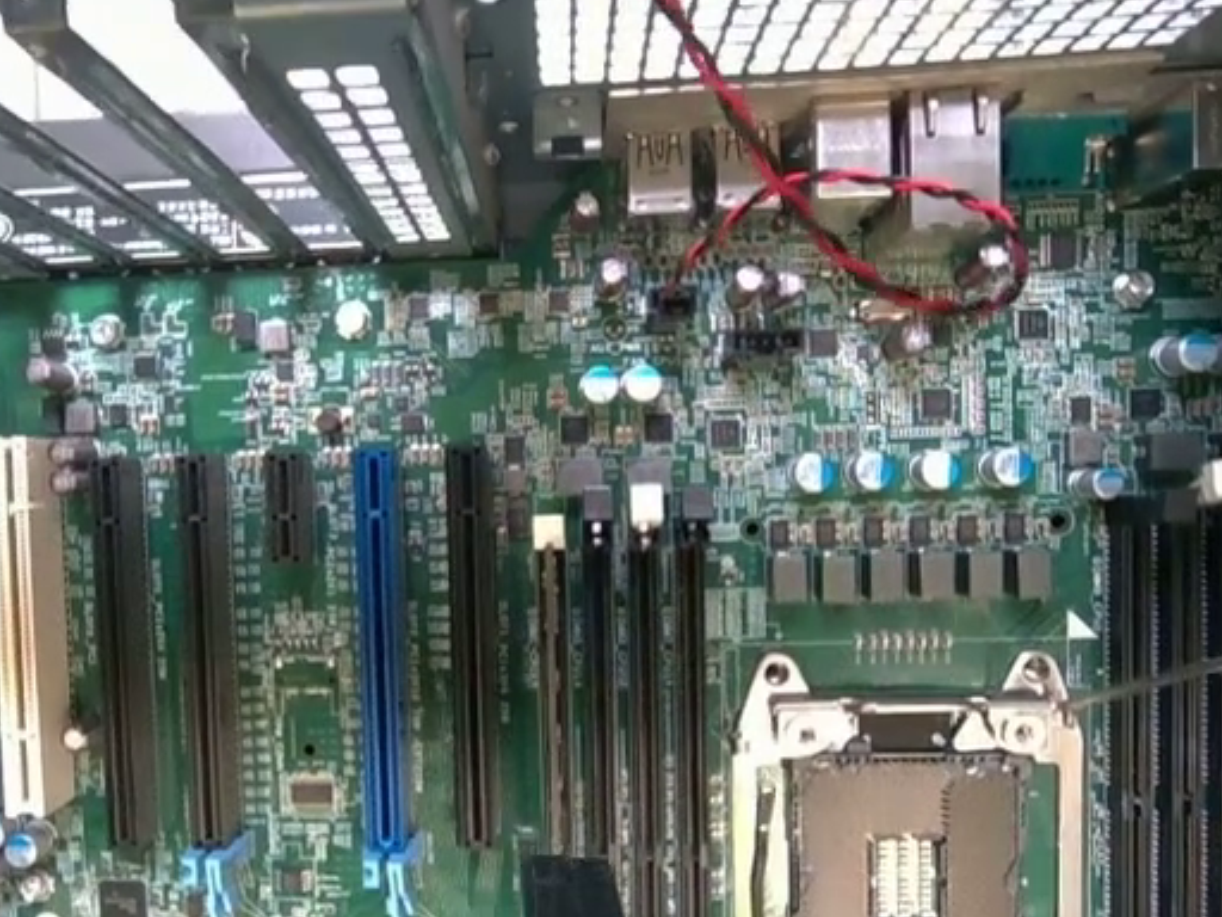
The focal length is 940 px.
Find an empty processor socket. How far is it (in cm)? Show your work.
Position in the image: (915, 846)
Edges: (731, 852), (1084, 852)
Apparent size = 1084 - 731 = 353 px
Actual size ≈ 7.8 cm
Distance from the camera = focal length · actual size / apparent size = 940 · 7.8 / 353 = 20.8 cm
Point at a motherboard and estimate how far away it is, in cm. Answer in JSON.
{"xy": [328, 736], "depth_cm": 22.1}
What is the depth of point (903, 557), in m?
0.204
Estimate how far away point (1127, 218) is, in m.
0.203
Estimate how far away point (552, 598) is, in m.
0.191
